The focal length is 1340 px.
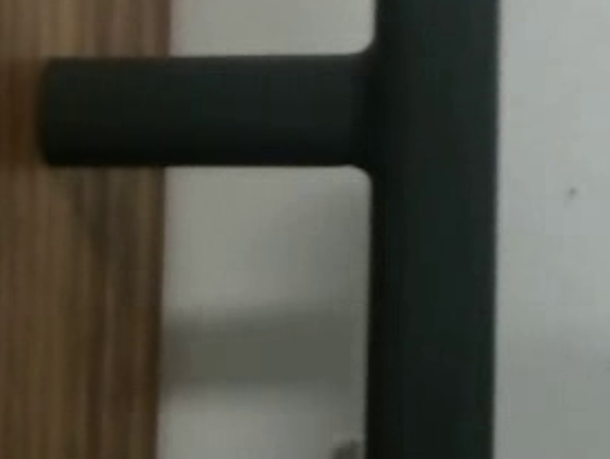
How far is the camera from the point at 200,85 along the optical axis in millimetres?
155

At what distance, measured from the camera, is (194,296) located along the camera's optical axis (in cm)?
23.7

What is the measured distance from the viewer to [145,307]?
220mm

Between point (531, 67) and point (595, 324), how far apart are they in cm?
4.6

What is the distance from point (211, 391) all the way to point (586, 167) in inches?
2.97

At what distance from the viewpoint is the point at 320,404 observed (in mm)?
228

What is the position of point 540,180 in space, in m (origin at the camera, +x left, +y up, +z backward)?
(-0.040, 0.008, -0.229)

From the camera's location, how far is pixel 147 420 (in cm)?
22.2

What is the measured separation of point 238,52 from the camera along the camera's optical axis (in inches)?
9.59

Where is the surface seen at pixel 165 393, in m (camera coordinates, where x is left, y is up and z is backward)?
(0.024, -0.029, -0.235)

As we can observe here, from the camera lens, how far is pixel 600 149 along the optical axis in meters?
0.228

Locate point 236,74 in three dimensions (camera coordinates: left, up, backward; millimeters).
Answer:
(8, 18, -154)

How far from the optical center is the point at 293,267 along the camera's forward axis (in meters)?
0.234

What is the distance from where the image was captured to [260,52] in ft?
0.797
